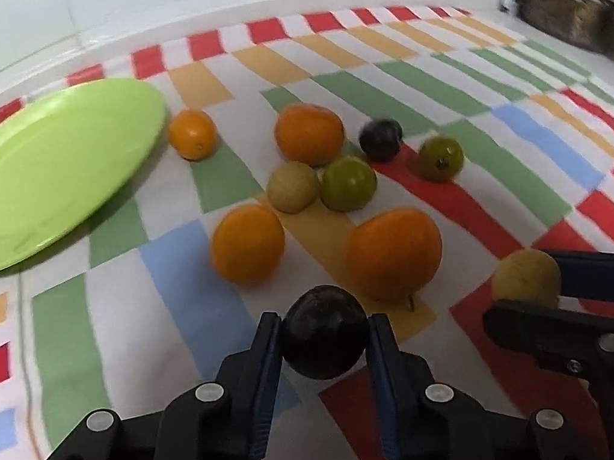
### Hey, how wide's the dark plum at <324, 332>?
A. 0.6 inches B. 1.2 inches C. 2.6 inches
B

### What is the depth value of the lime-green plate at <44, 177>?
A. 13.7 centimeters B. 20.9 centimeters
B

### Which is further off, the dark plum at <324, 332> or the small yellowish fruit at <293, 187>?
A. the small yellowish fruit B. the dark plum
A

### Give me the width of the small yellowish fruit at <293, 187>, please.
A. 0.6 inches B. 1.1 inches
B

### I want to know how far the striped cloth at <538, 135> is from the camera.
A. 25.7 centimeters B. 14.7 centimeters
A

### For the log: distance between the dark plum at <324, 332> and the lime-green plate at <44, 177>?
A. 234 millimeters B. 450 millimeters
A

